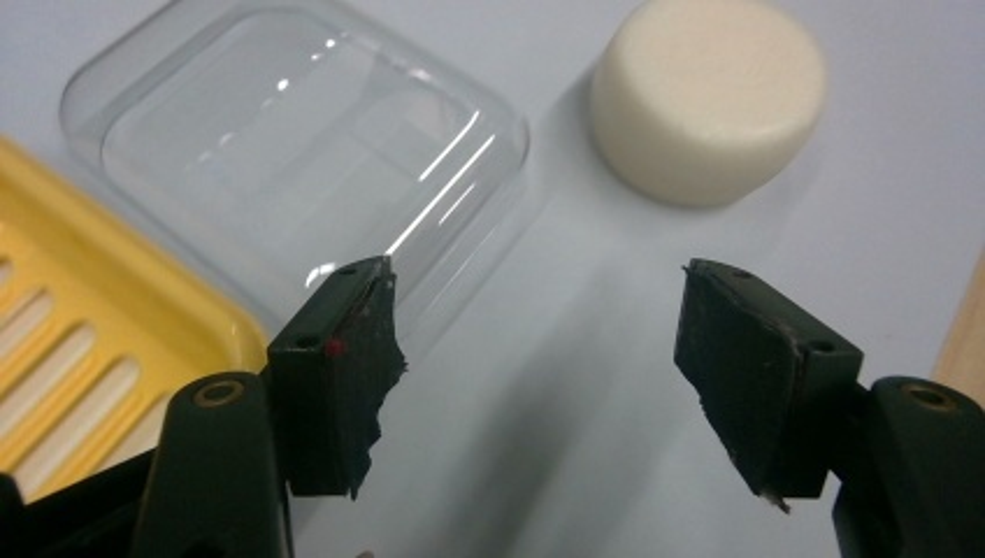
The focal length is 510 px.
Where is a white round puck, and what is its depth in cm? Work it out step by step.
Pixel: (709, 98)
Edge pixels: (591, 104), (823, 104)
Apparent span = 823 - 591 = 232 px
Real span ≈ 6.4 cm
Distance from the camera = focal length · real span / apparent span = 510 · 6.4 / 232 = 14.1 cm
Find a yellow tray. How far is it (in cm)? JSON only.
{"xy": [94, 315], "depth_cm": 14.0}
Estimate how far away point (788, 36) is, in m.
0.146
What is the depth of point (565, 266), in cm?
15.9
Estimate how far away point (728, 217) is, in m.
0.166
